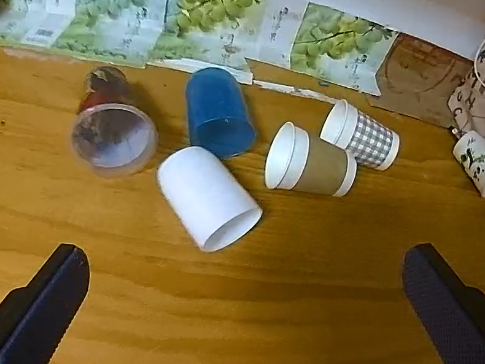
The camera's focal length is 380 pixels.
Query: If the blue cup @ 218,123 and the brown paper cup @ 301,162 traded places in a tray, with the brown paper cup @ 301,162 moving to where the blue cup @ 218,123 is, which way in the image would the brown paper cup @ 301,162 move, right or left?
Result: left
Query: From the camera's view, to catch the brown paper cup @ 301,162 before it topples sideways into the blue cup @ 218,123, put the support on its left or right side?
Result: left
